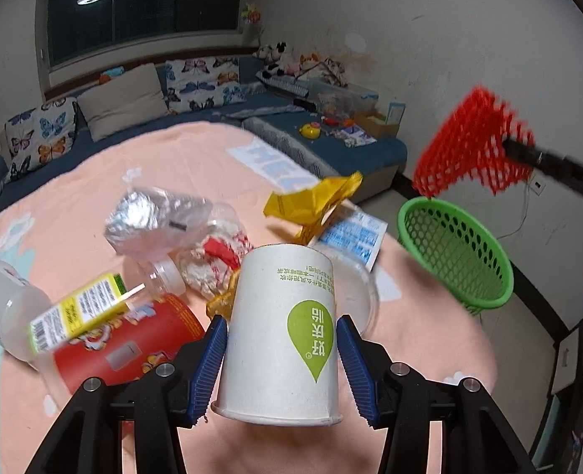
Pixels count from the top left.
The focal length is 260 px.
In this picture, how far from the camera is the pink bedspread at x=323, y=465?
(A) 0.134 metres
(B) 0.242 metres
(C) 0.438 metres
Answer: A
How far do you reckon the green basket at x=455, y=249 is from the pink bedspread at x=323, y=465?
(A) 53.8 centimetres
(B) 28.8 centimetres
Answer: A
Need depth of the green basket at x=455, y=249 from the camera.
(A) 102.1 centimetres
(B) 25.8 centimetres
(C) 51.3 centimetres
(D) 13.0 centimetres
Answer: C
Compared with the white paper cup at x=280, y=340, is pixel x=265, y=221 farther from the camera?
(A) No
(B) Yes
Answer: B
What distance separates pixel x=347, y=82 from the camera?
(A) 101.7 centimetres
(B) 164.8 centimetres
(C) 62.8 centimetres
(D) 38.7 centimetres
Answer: B
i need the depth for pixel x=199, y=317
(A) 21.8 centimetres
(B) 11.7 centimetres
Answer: A
